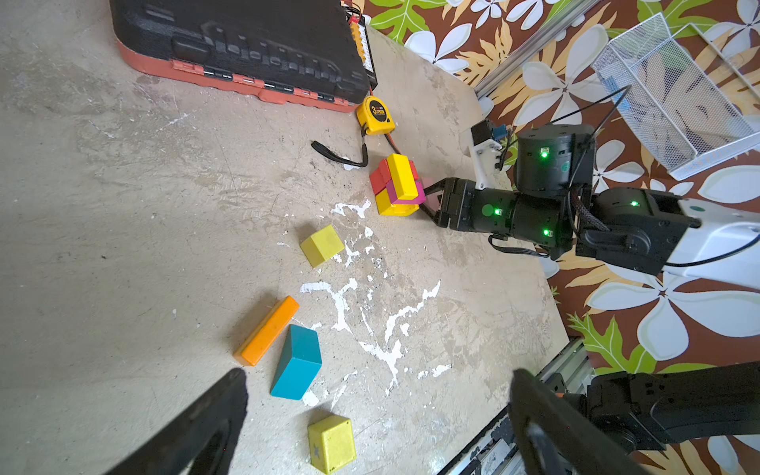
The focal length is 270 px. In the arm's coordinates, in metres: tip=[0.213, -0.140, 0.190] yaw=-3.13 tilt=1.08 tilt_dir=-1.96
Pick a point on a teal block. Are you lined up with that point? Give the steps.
Teal block: at (297, 361)
Where the gripper would land if lowered vertically: (246, 385)
Offset right in the image ~ 0.031 m
Offset up in the image ~ 0.017 m
Image right, in the arm's axes = (cos(yaw), sin(yaw)) = (cos(-3.13), sin(-3.13)) = (-1.000, -0.012)
Image up, in the arm's axes = (-sin(yaw), cos(yaw)) = (0.012, -1.000)
Move = offset right * image right + offset up * image up = 0.031 * (-1.000, -0.012) + 0.017 * (0.012, -1.000) = (-0.031, -0.017) m
Goal = tip + move = (0.213, -0.140) + (-0.031, -0.017) = (0.182, -0.157) m
Distance to move = sqrt((-0.031)**2 + (-0.017)**2) = 0.035 m
Lined up (within 0.02 m)? 0.035 >= 0.02, so no
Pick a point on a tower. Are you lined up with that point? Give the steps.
Tower: at (397, 185)
Where the gripper would land if lowered vertically: (246, 385)
Offset right in the image ~ 0.128 m
Offset up in the image ~ 0.218 m
Image right, in the arm's axes = (cos(yaw), sin(yaw)) = (cos(-3.13), sin(-3.13)) = (-1.000, -0.012)
Image up, in the arm's axes = (-sin(yaw), cos(yaw)) = (0.012, -1.000)
Move = offset right * image right + offset up * image up = 0.128 * (-1.000, -0.012) + 0.218 * (0.012, -1.000) = (-0.125, -0.220) m
Goal = tip + move = (0.213, -0.140) + (-0.125, -0.220) = (0.088, -0.360) m
Distance to move = sqrt((-0.125)**2 + (-0.220)**2) = 0.253 m
Lined up (within 0.02 m)? 0.253 >= 0.02, so no
